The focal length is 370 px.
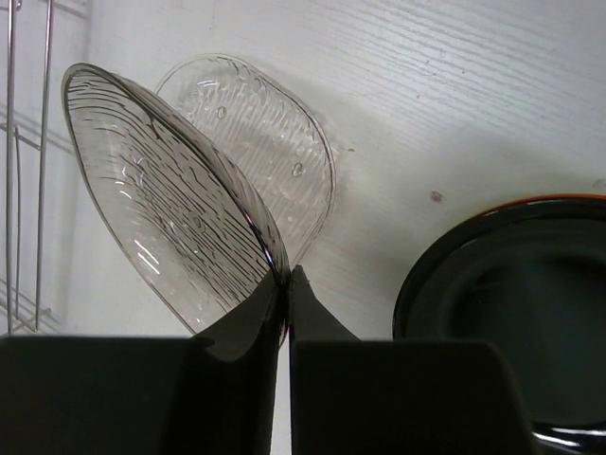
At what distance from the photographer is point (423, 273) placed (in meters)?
0.19

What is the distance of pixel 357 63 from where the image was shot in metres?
0.20

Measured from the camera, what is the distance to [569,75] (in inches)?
6.62

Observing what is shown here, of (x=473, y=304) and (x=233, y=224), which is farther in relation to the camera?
(x=473, y=304)

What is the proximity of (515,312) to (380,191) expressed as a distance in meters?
0.10

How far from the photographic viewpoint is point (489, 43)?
6.99 inches

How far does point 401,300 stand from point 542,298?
0.07 meters

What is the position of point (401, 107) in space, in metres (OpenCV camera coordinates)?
(0.054, -0.068, 0.201)

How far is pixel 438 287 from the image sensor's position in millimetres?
190

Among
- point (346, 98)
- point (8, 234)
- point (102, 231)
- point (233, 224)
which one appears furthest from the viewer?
point (8, 234)

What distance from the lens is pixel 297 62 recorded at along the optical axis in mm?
218

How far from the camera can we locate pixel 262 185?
248 mm

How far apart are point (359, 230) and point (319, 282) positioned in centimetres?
4.7

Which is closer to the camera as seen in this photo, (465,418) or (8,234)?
(465,418)

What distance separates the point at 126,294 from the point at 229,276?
20.2 centimetres

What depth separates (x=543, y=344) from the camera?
0.18 meters

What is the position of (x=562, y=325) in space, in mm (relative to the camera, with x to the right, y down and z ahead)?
(126, 45, 178)
